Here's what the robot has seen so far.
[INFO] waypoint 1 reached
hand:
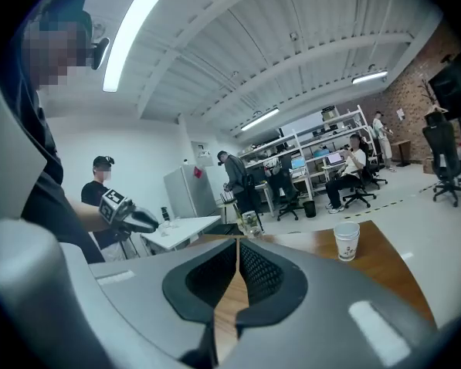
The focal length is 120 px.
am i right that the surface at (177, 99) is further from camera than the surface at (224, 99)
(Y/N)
N
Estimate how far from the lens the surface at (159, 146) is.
6.5 feet
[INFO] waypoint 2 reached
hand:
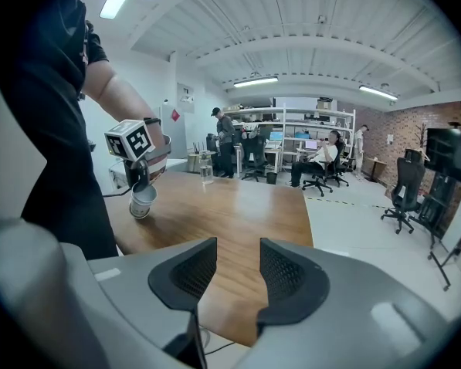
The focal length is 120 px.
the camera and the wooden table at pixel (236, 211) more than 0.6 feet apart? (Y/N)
Y
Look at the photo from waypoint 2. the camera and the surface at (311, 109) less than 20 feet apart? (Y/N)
Y
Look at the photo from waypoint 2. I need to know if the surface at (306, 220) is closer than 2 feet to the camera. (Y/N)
Y
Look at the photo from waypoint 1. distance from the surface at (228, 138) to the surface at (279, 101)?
6.6 feet
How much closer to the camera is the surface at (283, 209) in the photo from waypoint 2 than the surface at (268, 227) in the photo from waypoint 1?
5.6 feet
